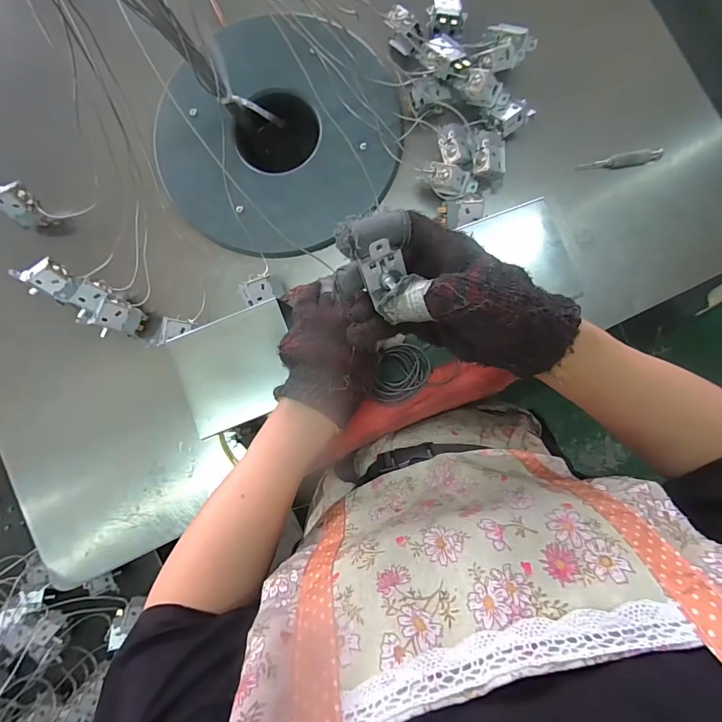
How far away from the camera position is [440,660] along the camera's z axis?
192 millimetres

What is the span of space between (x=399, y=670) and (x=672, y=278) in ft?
1.705

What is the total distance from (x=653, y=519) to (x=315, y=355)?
26.5 cm

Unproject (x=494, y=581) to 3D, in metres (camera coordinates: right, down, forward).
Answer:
(0.071, 0.116, 0.213)

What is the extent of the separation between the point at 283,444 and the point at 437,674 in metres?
0.204

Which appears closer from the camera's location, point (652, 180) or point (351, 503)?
point (351, 503)

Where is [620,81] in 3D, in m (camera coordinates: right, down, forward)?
(0.369, -0.399, 0.536)

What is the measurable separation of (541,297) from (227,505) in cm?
28.9

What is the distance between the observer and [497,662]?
0.186m

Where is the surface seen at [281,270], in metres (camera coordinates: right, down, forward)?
(-0.101, -0.118, 0.505)

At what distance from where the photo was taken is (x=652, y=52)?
19.39 inches

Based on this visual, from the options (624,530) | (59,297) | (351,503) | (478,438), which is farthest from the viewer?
(59,297)

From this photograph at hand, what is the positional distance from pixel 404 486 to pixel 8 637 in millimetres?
707

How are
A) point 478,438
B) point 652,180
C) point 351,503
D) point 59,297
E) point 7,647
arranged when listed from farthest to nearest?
point 7,647, point 652,180, point 59,297, point 478,438, point 351,503

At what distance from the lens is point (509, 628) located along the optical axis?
194mm

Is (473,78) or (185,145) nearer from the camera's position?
(473,78)

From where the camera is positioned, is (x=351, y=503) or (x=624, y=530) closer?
(x=624, y=530)

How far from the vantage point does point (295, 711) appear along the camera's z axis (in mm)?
189

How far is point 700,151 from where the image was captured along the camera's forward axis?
478mm

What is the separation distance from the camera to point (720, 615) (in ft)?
0.581

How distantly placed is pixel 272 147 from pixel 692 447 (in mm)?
587

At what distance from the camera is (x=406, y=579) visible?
231 millimetres

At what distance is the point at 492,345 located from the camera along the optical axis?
266 millimetres
